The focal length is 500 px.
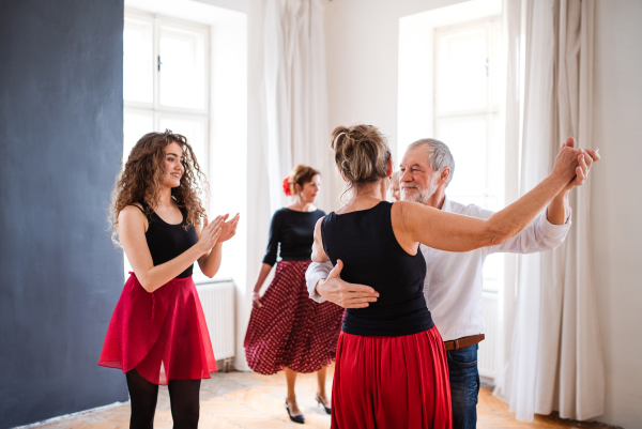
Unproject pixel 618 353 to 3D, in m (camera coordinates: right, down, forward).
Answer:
(1.93, 0.90, 3.21)

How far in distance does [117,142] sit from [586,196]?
3277 mm

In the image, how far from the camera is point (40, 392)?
330cm

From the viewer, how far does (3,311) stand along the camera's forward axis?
317 cm

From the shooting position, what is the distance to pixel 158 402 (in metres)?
3.74

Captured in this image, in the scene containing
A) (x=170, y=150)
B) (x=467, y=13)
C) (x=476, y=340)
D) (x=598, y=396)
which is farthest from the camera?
(x=467, y=13)

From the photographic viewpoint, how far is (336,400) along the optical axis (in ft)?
5.20

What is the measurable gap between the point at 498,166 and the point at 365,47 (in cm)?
167

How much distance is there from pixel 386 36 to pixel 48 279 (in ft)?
11.2

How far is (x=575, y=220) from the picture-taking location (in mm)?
3250

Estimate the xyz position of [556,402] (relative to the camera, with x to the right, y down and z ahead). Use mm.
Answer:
(1610, 1285, 3379)

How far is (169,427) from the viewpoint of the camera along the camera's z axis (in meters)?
3.31

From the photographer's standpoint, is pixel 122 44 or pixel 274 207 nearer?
pixel 122 44

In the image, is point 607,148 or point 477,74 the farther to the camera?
point 477,74

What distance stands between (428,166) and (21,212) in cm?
270

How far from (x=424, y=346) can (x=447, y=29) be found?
12.5 ft

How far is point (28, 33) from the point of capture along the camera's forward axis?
326 cm

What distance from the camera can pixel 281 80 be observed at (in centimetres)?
452

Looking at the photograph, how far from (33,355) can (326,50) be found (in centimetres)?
371

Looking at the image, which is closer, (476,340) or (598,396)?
(476,340)

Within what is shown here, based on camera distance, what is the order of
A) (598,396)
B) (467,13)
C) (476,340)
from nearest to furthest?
1. (476,340)
2. (598,396)
3. (467,13)

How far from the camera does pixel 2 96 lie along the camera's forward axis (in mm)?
3160

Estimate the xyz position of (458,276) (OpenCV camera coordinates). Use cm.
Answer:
(52, 23, 187)
